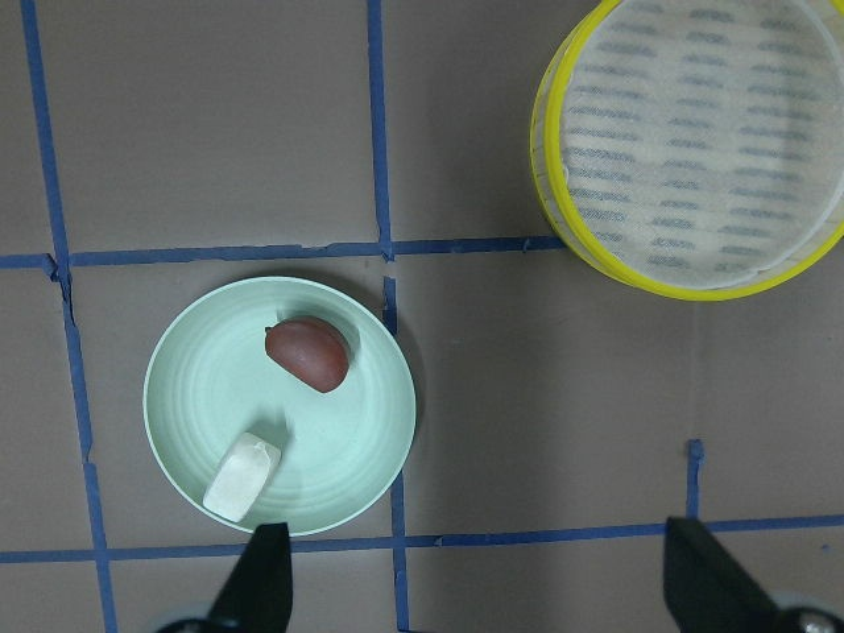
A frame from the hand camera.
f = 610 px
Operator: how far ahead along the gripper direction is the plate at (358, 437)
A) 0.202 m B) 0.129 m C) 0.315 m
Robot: C)
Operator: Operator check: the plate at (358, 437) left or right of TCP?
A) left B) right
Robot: A)
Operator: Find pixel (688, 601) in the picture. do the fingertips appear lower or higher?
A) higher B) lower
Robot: A)
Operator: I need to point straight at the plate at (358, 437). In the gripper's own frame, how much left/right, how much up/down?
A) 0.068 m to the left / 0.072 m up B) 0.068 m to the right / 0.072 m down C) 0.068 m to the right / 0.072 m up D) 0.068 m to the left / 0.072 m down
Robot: D)
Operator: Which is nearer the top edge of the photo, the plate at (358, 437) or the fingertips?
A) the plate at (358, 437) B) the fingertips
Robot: A)
